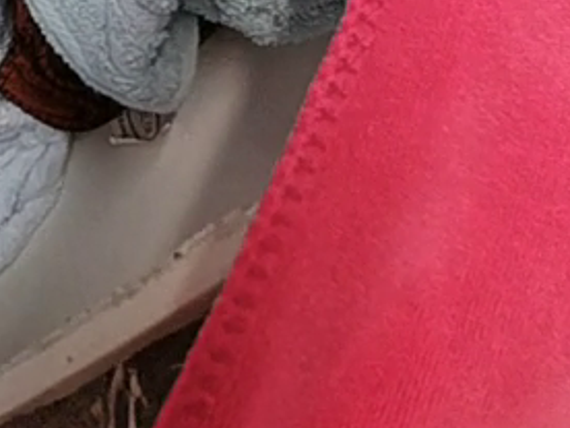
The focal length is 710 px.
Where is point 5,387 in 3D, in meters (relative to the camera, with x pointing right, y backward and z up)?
(-0.063, -0.149, -0.040)

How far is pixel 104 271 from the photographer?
240mm

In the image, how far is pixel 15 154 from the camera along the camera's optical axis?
0.244 metres

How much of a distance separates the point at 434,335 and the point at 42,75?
13.7cm

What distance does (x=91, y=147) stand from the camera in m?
0.247

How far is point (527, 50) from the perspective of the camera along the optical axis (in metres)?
0.148

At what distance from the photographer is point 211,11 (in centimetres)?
18.1

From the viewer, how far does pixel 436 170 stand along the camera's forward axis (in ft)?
0.469

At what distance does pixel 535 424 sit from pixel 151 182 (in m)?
0.145

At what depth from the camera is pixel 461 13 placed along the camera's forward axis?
0.467ft

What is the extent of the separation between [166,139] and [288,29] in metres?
0.064

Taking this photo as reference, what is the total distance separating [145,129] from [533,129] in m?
0.135

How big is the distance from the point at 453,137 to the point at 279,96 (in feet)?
0.279

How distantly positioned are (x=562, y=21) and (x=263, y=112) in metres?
0.100

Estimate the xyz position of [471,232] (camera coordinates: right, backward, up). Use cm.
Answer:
(3.9, -14.6, -0.3)

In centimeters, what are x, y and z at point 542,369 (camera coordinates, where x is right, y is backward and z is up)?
(5.8, -15.0, -3.3)

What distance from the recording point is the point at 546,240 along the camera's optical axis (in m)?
0.149

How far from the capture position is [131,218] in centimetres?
23.8
